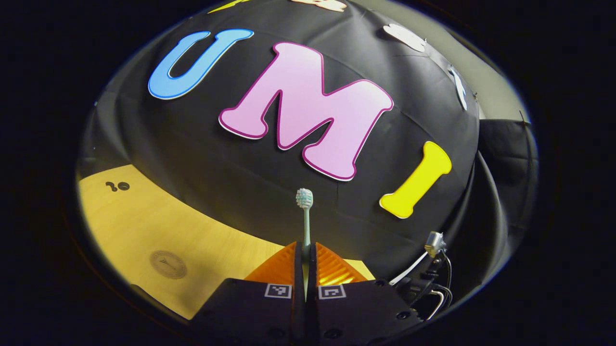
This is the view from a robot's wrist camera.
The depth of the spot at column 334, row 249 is 49.4 cm.
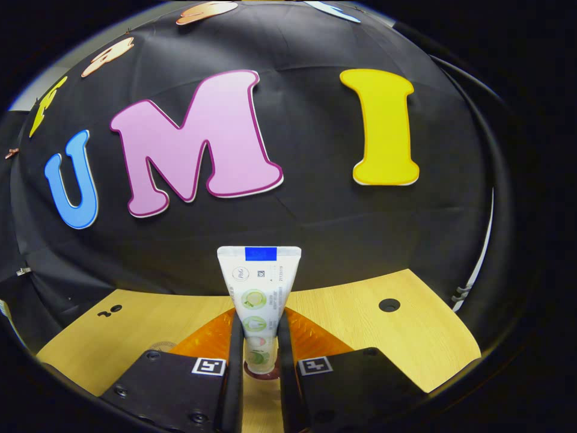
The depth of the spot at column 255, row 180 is 36.8 cm.
